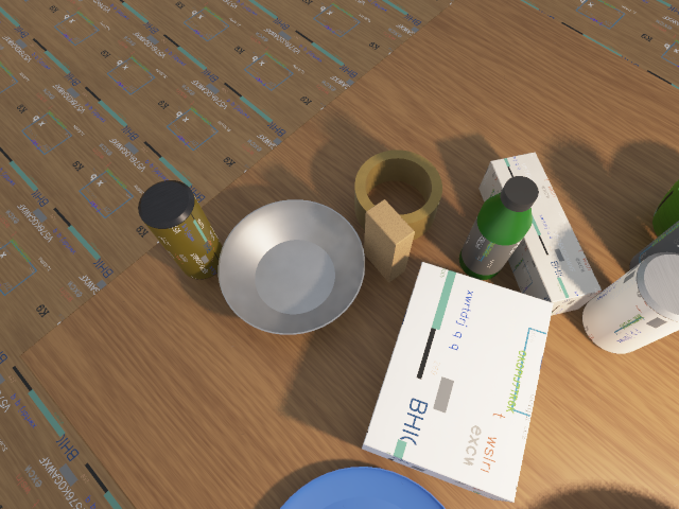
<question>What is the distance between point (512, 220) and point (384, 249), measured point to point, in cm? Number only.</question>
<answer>12.9</answer>
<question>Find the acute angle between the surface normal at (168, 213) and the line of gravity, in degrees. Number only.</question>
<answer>0</answer>
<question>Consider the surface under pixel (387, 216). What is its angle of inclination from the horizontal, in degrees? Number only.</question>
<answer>0</answer>
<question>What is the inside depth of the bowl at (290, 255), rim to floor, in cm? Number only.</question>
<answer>3.6</answer>
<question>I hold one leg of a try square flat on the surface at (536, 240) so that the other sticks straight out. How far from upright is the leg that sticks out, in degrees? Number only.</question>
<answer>0</answer>
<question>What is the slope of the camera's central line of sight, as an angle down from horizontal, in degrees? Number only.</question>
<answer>65</answer>
